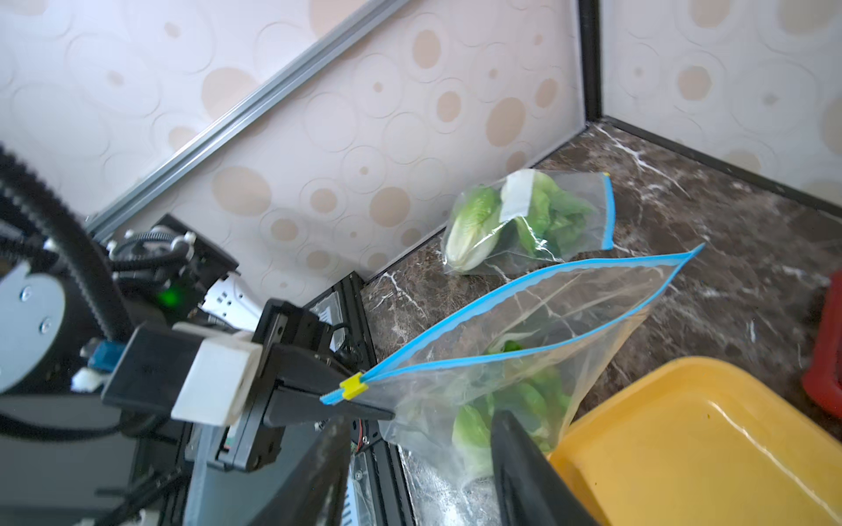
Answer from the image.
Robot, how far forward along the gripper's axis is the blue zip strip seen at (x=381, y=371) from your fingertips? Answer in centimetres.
6.6 centimetres.

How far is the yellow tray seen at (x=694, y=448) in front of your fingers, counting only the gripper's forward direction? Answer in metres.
0.153 metres.

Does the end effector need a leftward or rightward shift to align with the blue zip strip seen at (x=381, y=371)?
Left.

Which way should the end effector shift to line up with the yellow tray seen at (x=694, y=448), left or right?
Right.

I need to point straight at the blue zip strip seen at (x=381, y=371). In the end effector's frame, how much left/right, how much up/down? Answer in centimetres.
2.3 centimetres to the left, 4.5 centimetres down.

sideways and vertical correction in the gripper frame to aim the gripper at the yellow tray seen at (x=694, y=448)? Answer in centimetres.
31.5 centimetres to the right, 24.4 centimetres down.

